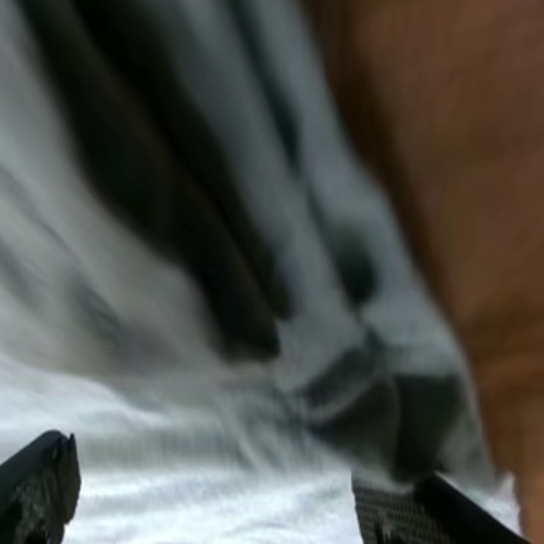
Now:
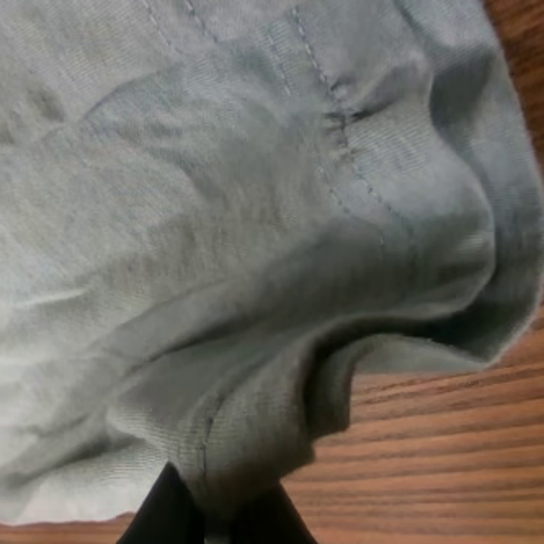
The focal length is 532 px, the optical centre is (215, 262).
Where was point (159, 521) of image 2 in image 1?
on the gripper
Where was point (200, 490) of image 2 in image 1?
on the gripper
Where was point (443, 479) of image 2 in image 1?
out of view
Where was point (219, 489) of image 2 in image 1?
on the gripper
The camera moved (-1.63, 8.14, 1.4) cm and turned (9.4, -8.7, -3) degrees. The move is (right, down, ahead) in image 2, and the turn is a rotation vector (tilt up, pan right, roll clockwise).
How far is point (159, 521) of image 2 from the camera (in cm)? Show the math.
Same point in image 1: it moves with the camera, so can't triangulate
Estimated depth ≈ 6.1 cm
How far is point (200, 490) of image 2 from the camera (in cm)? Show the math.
Same point in image 1: it moves with the camera, so can't triangulate
Estimated depth ≈ 7.1 cm
